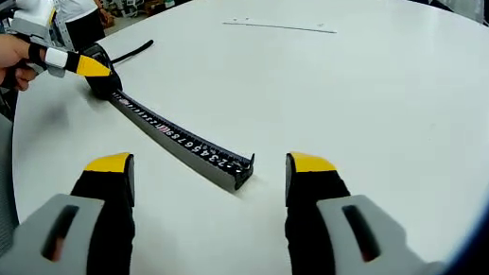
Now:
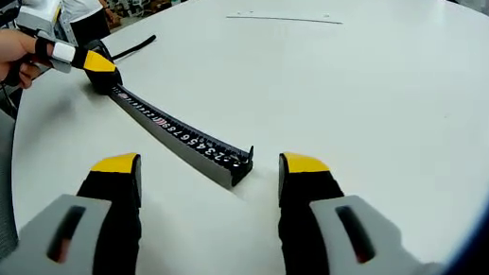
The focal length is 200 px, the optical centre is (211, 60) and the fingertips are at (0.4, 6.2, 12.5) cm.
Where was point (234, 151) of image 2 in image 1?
[236, 158]
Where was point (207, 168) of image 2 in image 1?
[211, 174]
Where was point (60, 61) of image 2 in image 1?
[52, 67]
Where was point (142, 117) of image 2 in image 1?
[145, 124]
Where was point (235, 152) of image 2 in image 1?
[237, 159]
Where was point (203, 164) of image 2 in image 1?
[208, 170]
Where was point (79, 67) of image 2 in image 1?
[74, 72]
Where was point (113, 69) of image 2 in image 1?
[107, 74]
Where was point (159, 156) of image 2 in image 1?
[163, 162]
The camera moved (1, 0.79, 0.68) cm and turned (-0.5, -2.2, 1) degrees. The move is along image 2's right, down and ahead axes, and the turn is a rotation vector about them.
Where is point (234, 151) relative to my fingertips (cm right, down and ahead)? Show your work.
Match in image 1: (236, 158)
Lens distortion: too large to triangulate
Depth by eye ≈ 13.6 cm
Right of the camera ≈ 1.7 cm
Down from the camera ≈ 6.7 cm
Offset = (right, down, depth) − fingertips = (1.7, 6.7, 13.6) − (0.4, 6.2, 12.5) = (1.3, 0.5, 1.1) cm
Between the fingers? maybe
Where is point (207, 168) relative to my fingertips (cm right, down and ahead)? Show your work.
Match in image 1: (211, 174)
Lens distortion: large, but it has little effect on this depth
With the camera's turn undone = (211, 174) rotated by (0.5, 2.2, -1) degrees = (221, 172)
Parallax in x = 221 − 207 = 14 px
Pixels from centre = 221 − 211 = 10 px
Depth = (focal length × move right − pixels from centre × move ahead) ÷ parallax = (200 × 1 − 10 × 0.68) ÷ 14 = (200 − 6.8) ÷ 14 = 193.2 ÷ 14 = 13.8 cm
Right of the camera ≈ -0.3 cm
Down from the camera ≈ 8.3 cm
Offset = (right, down, depth) − fingertips = (-0.3, 8.3, 13.8) − (0.4, 6.2, 12.5) = (-0.7, 2.1, 1.3) cm
Between the fingers? no
